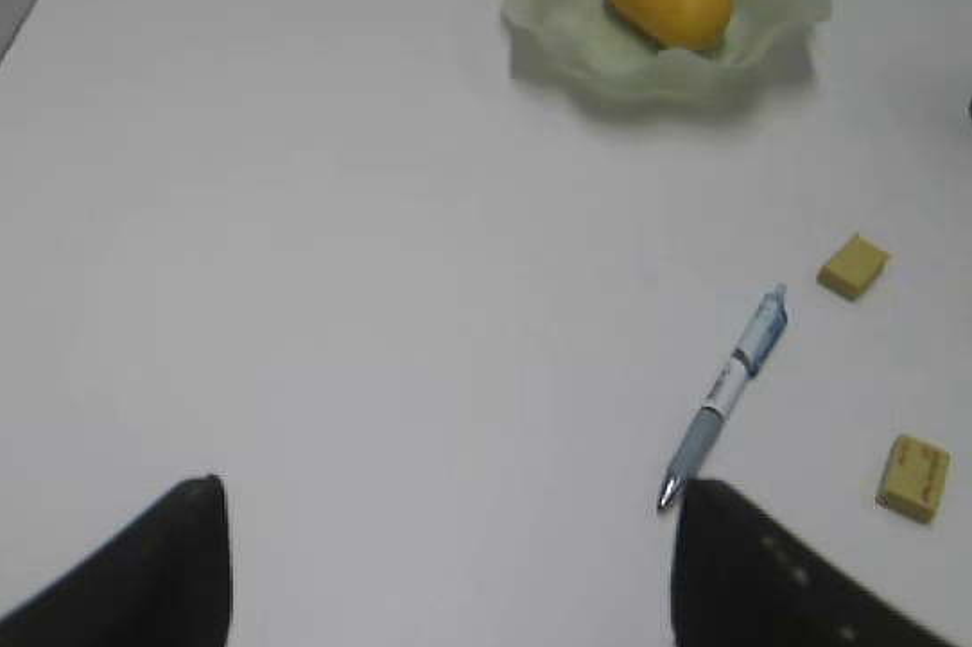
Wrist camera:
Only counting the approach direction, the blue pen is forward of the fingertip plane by 10.5 inches.
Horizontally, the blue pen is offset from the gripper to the right.
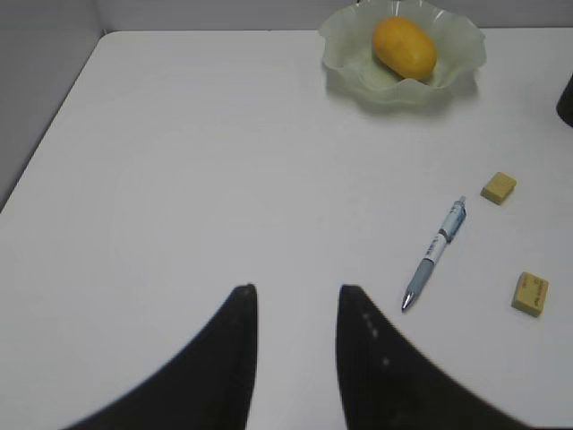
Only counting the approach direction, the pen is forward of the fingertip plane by 10.4 inches.
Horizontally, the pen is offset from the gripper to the right.
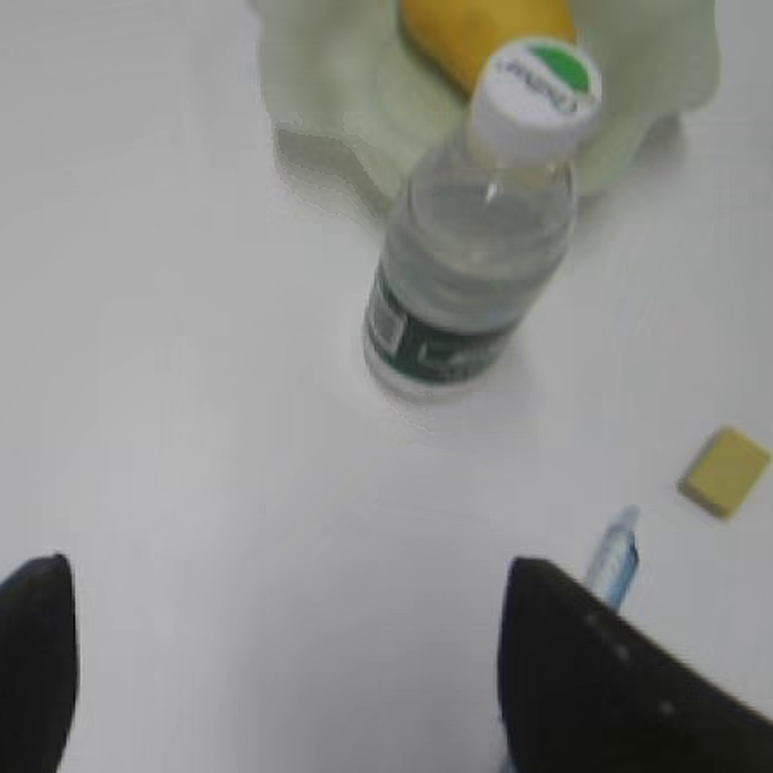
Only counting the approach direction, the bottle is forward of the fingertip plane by 6.5 inches.
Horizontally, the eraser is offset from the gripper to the right.
